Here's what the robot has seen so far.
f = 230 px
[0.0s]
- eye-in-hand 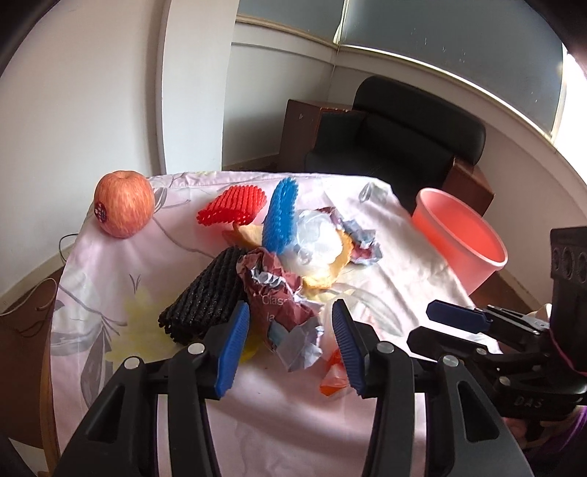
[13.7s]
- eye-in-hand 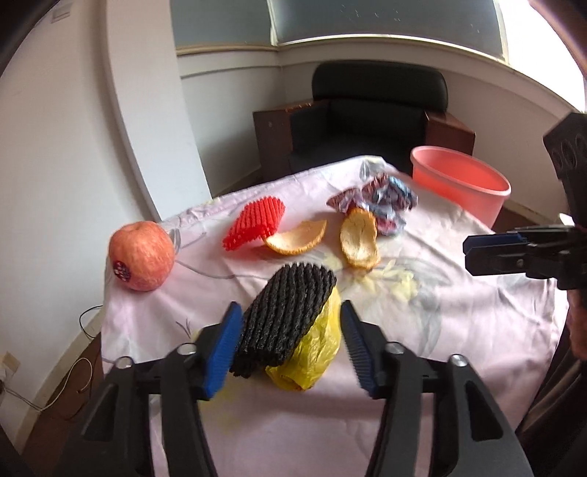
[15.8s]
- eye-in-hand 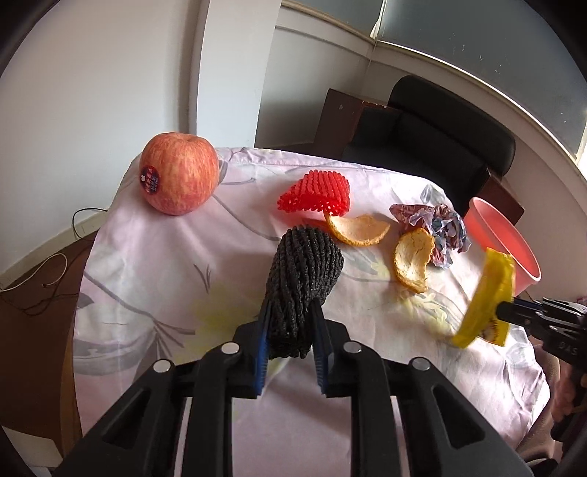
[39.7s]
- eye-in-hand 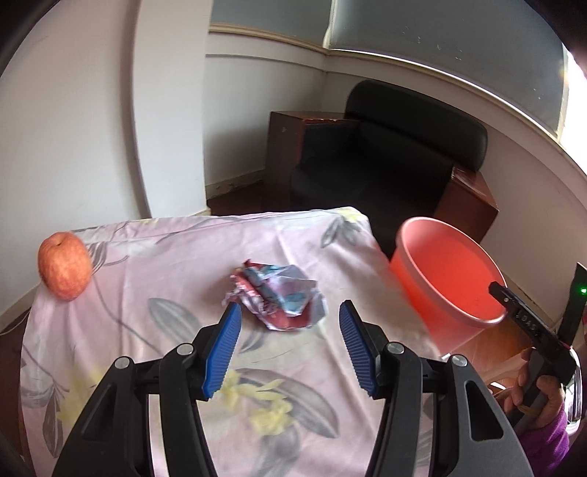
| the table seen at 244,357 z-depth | 18.6 centimeters |
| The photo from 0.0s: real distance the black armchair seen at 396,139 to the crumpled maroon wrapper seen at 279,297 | 121.8 centimeters |
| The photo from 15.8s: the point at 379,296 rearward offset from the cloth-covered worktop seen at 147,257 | 2.5 centimeters |
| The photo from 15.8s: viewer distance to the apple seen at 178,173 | 16.2 centimeters |
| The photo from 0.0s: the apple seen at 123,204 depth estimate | 19.0 centimeters |
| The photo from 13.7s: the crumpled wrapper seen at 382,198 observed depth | 27.6 centimeters |
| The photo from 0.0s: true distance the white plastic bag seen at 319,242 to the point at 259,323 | 8.7 centimeters |
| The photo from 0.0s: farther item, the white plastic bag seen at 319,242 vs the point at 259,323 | The white plastic bag seen at 319,242 |
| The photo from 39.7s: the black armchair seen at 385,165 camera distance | 100.7 centimeters |
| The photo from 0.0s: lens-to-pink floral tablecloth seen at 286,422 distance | 12.7 centimeters |
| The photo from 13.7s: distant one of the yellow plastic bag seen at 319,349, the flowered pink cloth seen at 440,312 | The flowered pink cloth |
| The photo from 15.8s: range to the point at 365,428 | 4.2 centimeters |
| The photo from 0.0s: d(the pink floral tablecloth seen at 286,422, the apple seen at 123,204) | 25.5 centimeters |
